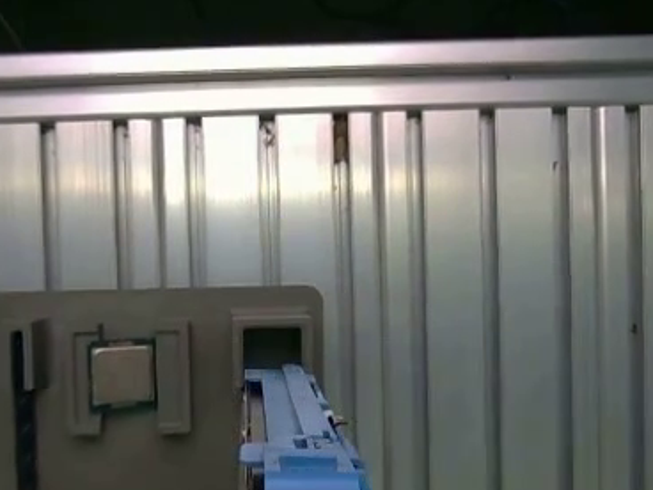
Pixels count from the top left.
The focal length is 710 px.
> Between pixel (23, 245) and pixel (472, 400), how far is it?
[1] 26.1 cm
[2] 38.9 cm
1
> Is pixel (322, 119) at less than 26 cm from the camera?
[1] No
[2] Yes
1
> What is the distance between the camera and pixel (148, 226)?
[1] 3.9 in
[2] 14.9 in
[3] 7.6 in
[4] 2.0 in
2
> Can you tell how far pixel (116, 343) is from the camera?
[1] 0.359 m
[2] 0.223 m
1
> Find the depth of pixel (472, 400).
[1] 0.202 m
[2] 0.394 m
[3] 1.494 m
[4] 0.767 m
2
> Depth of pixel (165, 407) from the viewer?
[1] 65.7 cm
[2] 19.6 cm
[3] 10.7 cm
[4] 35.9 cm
4
